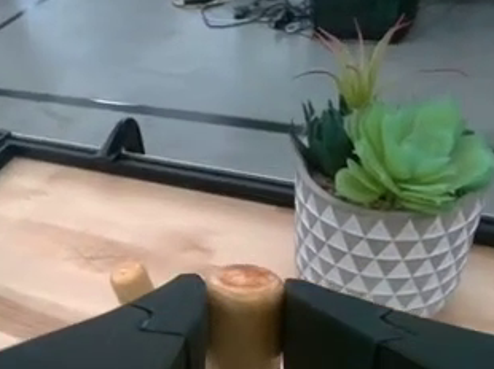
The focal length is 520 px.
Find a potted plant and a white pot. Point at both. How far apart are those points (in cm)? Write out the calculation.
Potted plant: at (394, 163), depth ≈ 32.3 cm
White pot: at (388, 256), depth ≈ 34.2 cm
Offset in the image plane ≈ 6.0 cm
Depth offset = 34.2 - 32.3 = 1.9 cm
Total distance = √(offset in the image plane² + depth offset²) = √(6.0² + 1.9²) = 6.3 cm
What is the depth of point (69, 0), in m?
3.619
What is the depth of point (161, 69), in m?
2.686
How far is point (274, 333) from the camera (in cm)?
10.0
